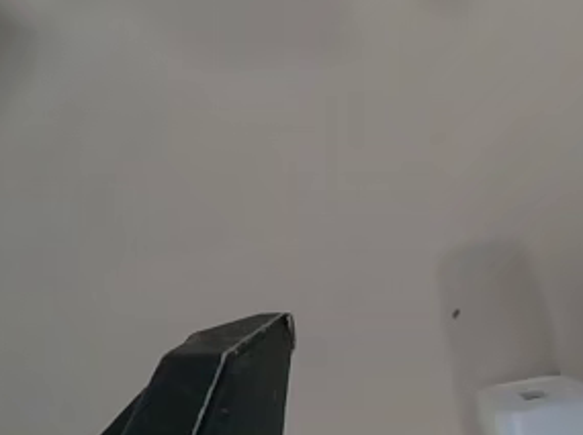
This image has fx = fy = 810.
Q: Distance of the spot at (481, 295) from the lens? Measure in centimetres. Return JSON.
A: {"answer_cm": 19.2}
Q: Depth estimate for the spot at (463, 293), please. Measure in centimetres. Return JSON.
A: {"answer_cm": 19.3}
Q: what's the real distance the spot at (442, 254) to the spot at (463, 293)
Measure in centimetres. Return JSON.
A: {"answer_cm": 1.1}
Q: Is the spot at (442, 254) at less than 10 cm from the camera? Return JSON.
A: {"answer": false}
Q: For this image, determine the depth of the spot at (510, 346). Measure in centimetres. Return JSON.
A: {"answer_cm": 19.0}
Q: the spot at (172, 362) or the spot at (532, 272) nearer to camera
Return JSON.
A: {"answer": "spot at (172, 362)"}
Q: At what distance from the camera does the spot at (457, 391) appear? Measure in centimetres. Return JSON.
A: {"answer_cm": 18.8}
